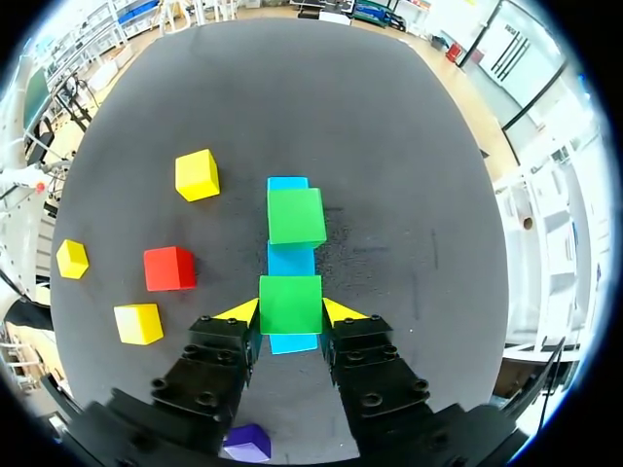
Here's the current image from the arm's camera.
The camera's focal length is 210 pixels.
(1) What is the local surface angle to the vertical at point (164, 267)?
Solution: 87°
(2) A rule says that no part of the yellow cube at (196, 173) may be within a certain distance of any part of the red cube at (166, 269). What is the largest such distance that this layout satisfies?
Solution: 4 centimetres
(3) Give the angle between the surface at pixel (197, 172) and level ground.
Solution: 4°
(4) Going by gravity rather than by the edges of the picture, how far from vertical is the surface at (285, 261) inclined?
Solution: 89°
